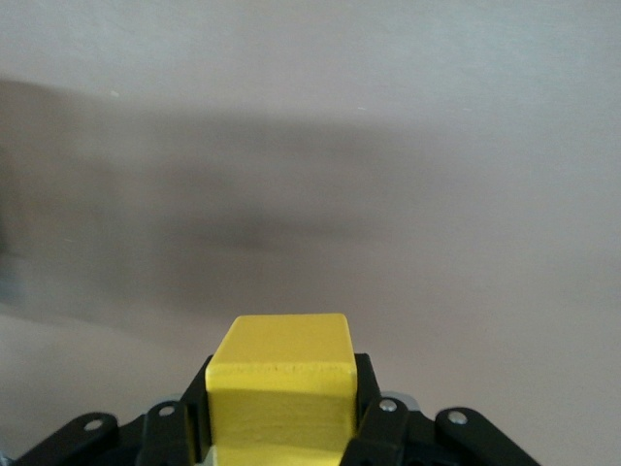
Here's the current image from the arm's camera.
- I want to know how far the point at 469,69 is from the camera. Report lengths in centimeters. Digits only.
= 35.7
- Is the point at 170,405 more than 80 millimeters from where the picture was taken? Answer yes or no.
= Yes.
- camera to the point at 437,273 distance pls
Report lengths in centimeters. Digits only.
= 43.6
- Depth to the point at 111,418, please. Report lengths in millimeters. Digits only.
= 108
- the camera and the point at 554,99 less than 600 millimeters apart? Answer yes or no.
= Yes.
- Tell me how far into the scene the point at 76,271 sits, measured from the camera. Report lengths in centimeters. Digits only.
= 57.1
